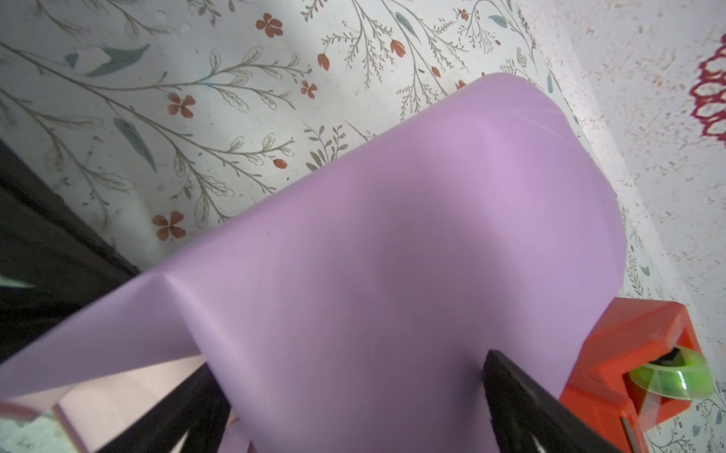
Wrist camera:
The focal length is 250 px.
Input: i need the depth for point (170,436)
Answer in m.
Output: Around 0.065 m.
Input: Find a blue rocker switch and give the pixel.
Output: I can't answer that: there isn't a blue rocker switch in the photo.
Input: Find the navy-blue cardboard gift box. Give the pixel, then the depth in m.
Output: I can't find the navy-blue cardboard gift box in this picture.
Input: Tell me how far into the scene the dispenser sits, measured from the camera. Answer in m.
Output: Around 0.189 m.
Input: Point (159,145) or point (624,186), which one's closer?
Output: Point (159,145).
